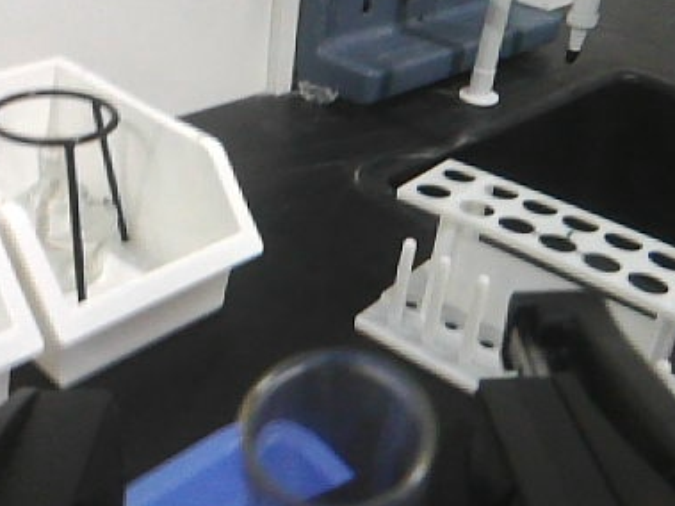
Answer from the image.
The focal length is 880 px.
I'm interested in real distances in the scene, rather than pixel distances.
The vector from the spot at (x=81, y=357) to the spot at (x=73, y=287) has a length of 5 cm.
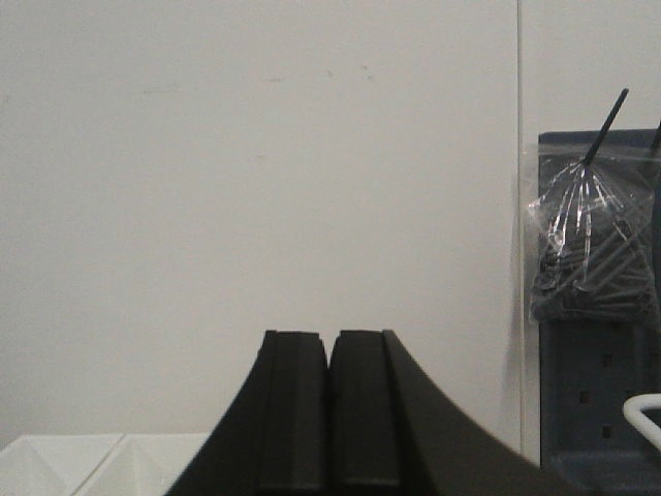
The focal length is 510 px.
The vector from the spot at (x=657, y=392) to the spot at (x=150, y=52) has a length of 93 cm.
